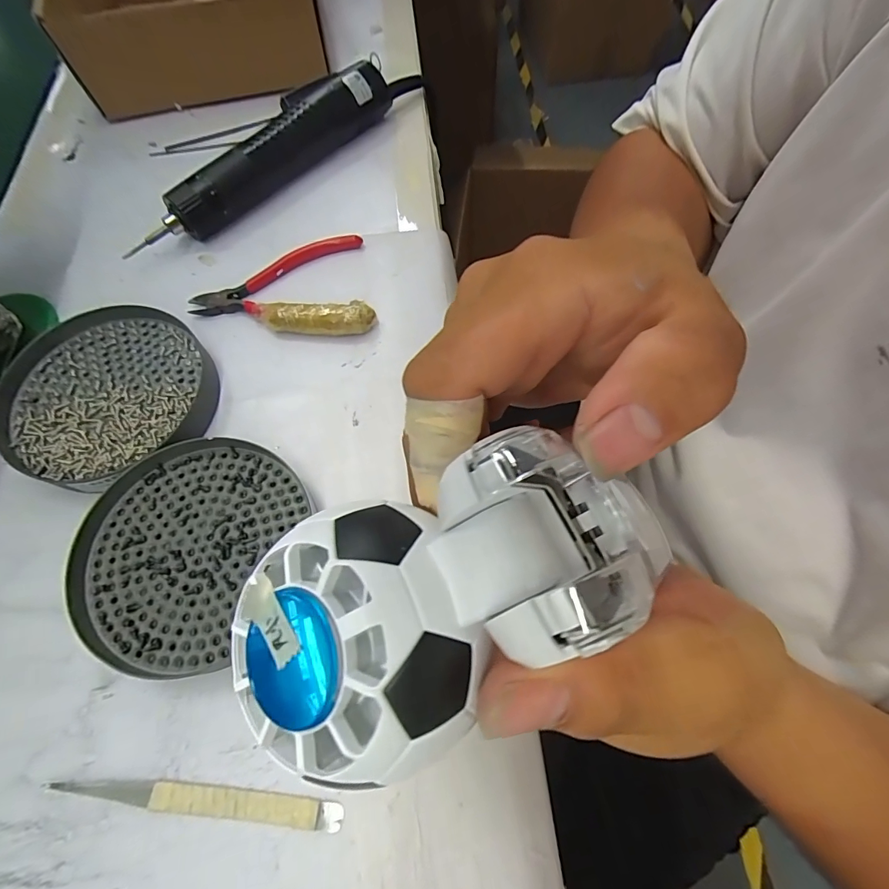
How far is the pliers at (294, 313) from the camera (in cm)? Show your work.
Edge pixels: (188, 310), (377, 321)
Real span across the view ≈ 12.4 cm
Span in pixels = √((377 − 188)² + (321 − 310)²) = 189 px
Focal length ≈ 440 px
Depth = focal length × real span ÷ span in pixels = 440 × 12.4 ÷ 189 = 28.9 cm
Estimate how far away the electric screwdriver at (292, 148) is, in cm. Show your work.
Edge pixels: (123, 259), (383, 76)
Real span across the view ≈ 24.1 cm
Span in pixels = √((383 − 123)² + (259 − 76)²) = 318 px
Depth = focal length × real span ÷ span in pixels = 440 × 24.1 ÷ 318 = 33.3 cm
